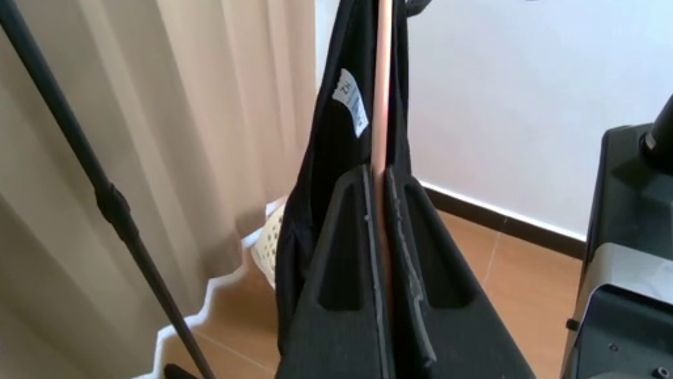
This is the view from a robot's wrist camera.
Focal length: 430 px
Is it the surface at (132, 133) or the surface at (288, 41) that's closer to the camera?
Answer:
The surface at (132, 133).
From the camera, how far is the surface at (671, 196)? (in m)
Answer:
0.438m.
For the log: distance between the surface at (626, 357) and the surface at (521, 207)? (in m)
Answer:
1.221m.
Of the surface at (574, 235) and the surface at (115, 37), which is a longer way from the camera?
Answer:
The surface at (574, 235).
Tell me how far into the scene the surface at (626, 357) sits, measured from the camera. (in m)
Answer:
0.349m.
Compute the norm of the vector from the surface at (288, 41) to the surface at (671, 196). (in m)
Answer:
1.120m.
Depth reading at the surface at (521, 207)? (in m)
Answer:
1.497m.
